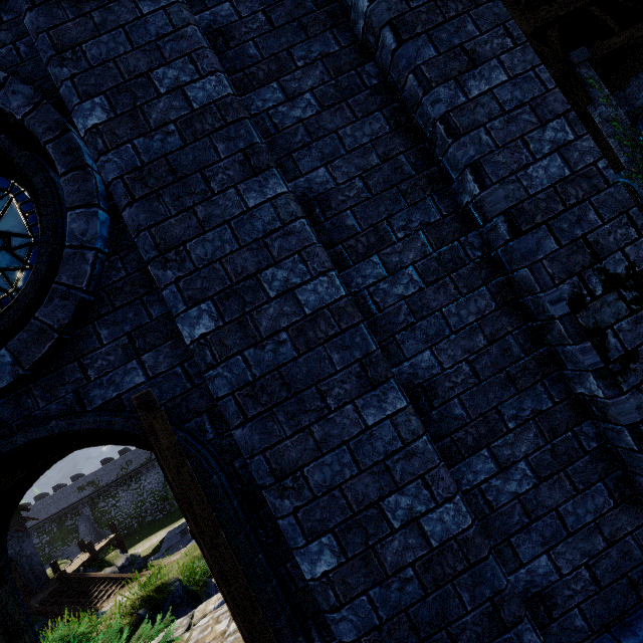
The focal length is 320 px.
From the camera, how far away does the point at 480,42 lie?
2.14 m

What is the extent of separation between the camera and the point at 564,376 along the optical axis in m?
2.21

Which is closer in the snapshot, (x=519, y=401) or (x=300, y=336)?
(x=300, y=336)

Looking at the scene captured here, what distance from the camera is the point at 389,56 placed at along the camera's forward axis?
2230mm

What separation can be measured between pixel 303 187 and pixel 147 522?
2297 inches

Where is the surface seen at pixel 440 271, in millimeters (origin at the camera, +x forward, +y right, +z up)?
(2266, 839, 350)

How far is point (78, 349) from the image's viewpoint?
2.24 metres

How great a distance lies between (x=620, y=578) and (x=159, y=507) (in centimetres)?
5669

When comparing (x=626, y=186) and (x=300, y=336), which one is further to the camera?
(x=626, y=186)

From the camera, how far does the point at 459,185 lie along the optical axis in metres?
2.22

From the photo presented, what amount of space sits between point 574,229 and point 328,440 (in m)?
2.01

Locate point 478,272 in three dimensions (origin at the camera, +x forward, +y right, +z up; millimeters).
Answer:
(2271, 1111, 344)

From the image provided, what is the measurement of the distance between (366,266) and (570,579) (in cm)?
243

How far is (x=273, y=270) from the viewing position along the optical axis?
1.94 m

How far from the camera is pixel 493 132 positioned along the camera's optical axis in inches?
81.7

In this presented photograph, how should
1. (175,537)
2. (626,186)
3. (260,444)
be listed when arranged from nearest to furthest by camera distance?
(260,444) → (626,186) → (175,537)

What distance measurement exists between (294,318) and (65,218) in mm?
1976

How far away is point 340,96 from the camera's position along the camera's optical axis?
7.82 feet

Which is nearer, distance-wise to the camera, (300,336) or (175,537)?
(300,336)

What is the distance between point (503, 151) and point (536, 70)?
624 millimetres

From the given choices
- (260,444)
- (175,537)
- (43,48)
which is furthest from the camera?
(175,537)

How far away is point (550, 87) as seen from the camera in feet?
6.95

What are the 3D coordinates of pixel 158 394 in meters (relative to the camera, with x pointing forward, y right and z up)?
(2.22, -1.13, -0.50)
